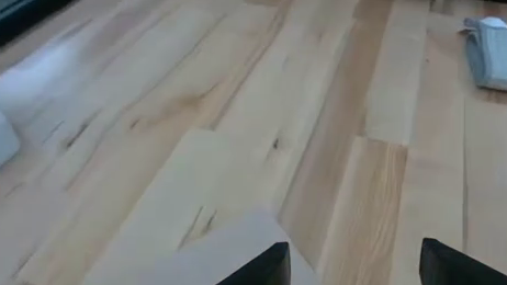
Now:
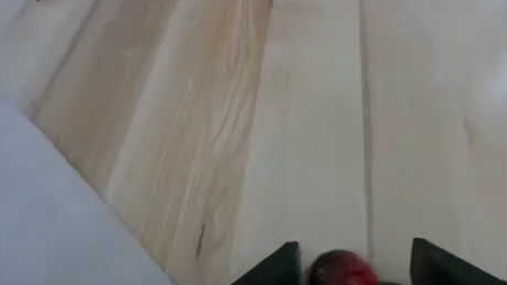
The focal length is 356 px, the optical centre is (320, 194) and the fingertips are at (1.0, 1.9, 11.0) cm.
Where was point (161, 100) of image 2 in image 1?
[344, 217]
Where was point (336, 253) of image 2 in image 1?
out of view
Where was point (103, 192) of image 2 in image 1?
[316, 270]
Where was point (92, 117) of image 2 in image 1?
[307, 225]
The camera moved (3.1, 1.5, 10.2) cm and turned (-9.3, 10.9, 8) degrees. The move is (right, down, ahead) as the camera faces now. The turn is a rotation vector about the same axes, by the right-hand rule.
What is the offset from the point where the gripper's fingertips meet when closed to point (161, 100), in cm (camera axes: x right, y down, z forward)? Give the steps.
In image 1: (344, 217)
Lens distortion: small
With the camera's turn undone = (344, 217) rotated by (9.3, -10.9, -8) degrees = (275, 160)
Disparity in x = 275 - 161 = 114 px
Pixels from centre = 275 - 320 = -45 px
Depth = (focal length * move right - pixels from centre * move ahead) / disparity = (356 * 3.1 - (-45) * 10.2) / 114 = (1103.6 - (-459)) / 114 = 1562.6 / 114 = 13.7 cm
Right of the camera = (x - centre x) * depth / focal length = (161 - 320) * 13.7 / 356 = -6.1 cm
Down from the camera = (y - centre y) * depth / focal length = (100 - 194) * 13.7 / 356 = -3.6 cm
Offset = (right, down, depth) - fingertips = (-6.1, -3.6, 13.7) - (1.0, 1.9, 11.0) = (-7.1, -5.5, 2.7) cm
Would the fingertips close on that exact spot? no
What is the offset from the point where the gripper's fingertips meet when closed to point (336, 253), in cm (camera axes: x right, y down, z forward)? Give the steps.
In image 1: out of view, so can't triangulate
Estimated depth ~ 10.1 cm
Right of the camera = (x - centre x) * depth / focal length = (336 - 320) * 10.1 / 356 = 0.5 cm
Down from the camera = (y - centre y) * depth / focal length = (253 - 194) * 10.1 / 356 = 1.7 cm
Offset = (right, down, depth) - fingertips = (0.5, 1.7, 10.1) - (1.0, 1.9, 11.0) = (-0.5, -0.2, -0.9) cm
Would the fingertips close on that exact spot? yes
